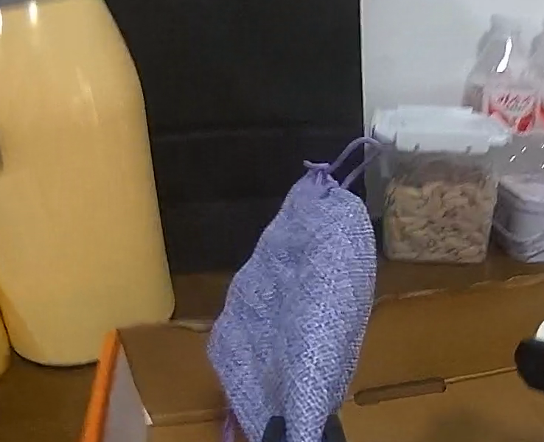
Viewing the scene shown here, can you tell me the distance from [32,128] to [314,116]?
0.23m

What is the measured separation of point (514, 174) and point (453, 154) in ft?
0.42

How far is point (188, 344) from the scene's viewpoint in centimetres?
29.3

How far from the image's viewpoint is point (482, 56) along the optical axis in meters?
0.54

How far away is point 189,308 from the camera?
44.9 cm

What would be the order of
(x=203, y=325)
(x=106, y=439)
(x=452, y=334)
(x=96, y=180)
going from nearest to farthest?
1. (x=106, y=439)
2. (x=203, y=325)
3. (x=452, y=334)
4. (x=96, y=180)

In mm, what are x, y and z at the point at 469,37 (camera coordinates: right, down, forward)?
(207, -203, 542)

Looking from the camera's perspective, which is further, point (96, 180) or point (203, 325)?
point (96, 180)

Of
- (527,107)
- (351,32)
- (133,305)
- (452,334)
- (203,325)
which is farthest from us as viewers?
(527,107)

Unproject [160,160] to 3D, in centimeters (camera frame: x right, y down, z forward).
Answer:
(-9.8, -5.5, 47.8)

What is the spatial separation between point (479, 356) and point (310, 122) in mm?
238

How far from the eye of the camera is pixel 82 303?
36.4 cm

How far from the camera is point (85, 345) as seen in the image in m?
0.37

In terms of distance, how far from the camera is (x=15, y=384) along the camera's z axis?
356mm

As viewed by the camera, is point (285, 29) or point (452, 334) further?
point (285, 29)

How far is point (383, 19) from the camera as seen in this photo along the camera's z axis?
538 millimetres

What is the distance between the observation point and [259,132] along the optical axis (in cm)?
46.8

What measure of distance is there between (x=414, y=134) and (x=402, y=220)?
81 mm

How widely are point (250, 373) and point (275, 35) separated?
348 millimetres

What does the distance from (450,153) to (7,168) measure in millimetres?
342

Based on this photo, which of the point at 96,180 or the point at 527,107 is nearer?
the point at 96,180

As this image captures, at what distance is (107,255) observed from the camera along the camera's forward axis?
36.7cm

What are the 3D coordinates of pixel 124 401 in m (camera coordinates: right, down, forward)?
(-0.076, 0.091, 0.264)
